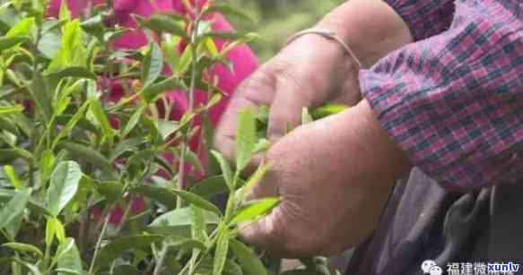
the bracelet distance from viewpoint (centimeters) = 145
the pointed green leaf near <179, 222> to the tea leaf near <123, 247> dist (centimeters) = 4
the pointed green leaf near <179, 222> span across (centimeters) = 2
